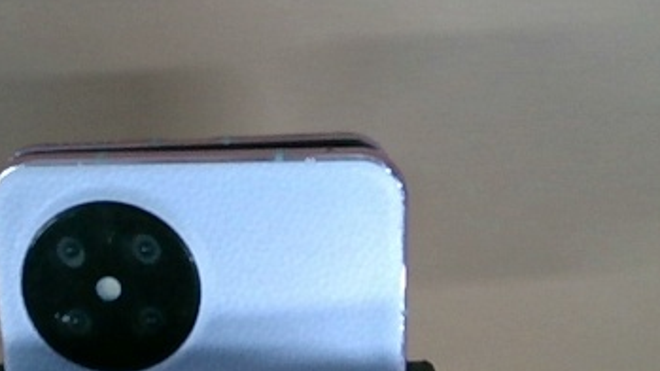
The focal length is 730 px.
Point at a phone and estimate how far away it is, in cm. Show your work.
Pixel: (201, 294)
Edge pixels: (4, 351), (403, 351)
Size in pixels = 403 - 4 = 399 px
Actual size ≈ 7.2 cm
Depth = focal length * actual size / size in pixels = 730 * 7.2 / 399 = 13.2 cm
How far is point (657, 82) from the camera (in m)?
0.232
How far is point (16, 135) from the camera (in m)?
0.235
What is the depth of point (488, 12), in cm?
22.4
